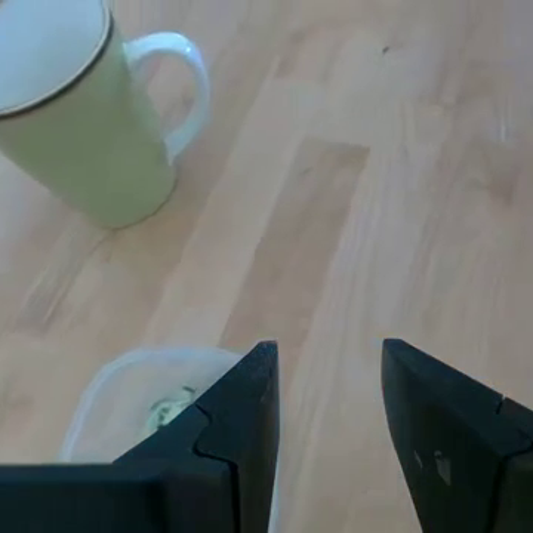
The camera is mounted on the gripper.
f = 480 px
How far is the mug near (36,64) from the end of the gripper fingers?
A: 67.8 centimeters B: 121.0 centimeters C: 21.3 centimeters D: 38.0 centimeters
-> C
